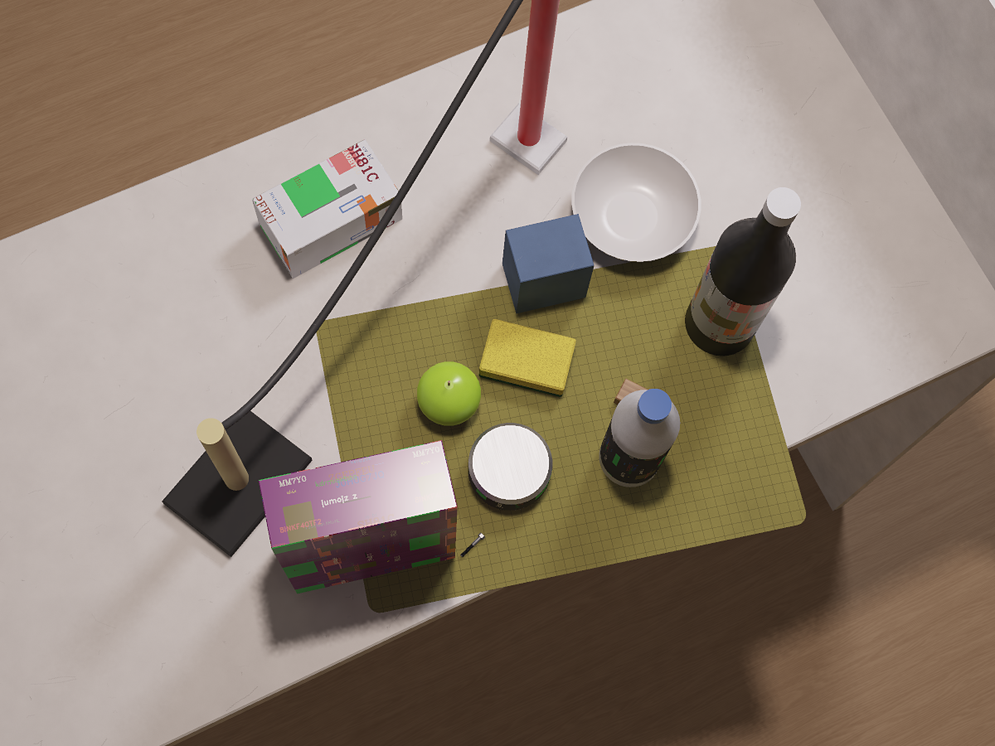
Question: Now find how far the bottle at (638, 437) is from the point at (742, 554). Answer in m. Digits only.
Answer: 1.01

Question: From the camera's point of view, is the bottle at (638, 437) more than 2 meters away? (yes/no)
Answer: No.

Question: Give me the direct distance from the bowl at (636, 201) to the point at (602, 464). Answer in m. Digits only.
Answer: 0.30

Question: camera to the bowl at (636, 201) distance pls
Answer in m. Digits only.
Answer: 1.57

Question: the depth at the can at (510, 466)? Answer in m. Digits only.
Answer: 1.44

Question: Does the box at (361, 516) appear closer to the camera than the point at (602, 464) in this picture? (yes/no)
Answer: Yes.

Question: From where this photo was taken, how far away is the point at (408, 181)? Answer in m. Digits only.
Answer: 1.32

